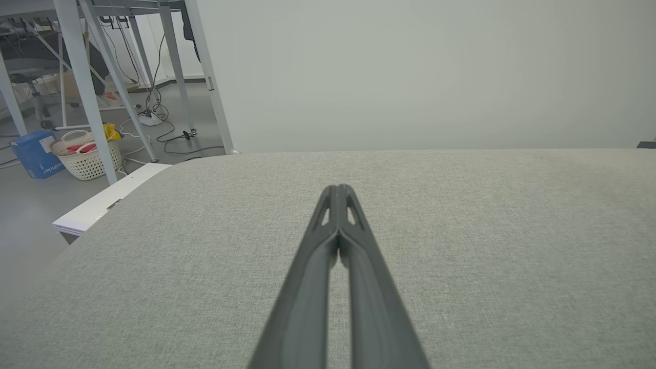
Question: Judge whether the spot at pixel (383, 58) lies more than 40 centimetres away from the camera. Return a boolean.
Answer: True

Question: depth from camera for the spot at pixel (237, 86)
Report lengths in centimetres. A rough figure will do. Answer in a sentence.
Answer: The camera sees the spot at pixel (237, 86) at a depth of 65 centimetres.

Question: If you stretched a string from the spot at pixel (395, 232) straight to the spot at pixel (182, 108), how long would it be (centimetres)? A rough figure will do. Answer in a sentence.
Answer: The vector from the spot at pixel (395, 232) to the spot at pixel (182, 108) has a length of 230 centimetres.

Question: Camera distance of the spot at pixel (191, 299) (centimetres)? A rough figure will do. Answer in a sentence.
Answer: The spot at pixel (191, 299) has a depth from the camera of 22 centimetres.

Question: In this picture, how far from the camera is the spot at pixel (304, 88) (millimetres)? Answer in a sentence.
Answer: Measured from the camera, the spot at pixel (304, 88) is 637 millimetres away.

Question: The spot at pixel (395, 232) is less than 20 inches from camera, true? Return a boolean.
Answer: True

